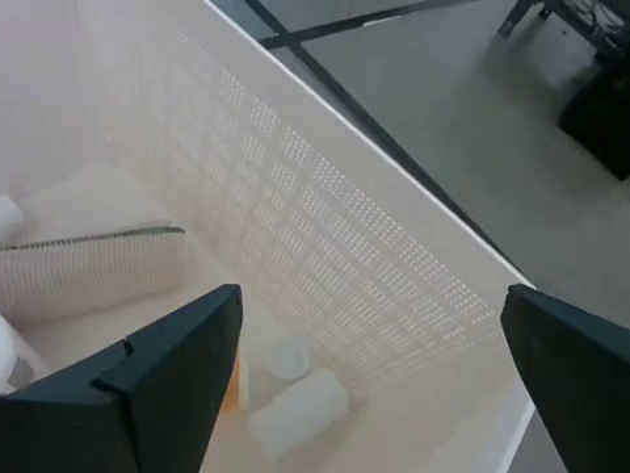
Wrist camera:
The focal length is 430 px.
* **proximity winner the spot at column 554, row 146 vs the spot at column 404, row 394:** spot at column 404, row 394
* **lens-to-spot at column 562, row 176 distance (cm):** 197
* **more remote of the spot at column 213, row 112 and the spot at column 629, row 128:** spot at column 629, row 128
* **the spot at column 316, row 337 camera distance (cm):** 34
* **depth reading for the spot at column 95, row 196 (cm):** 38
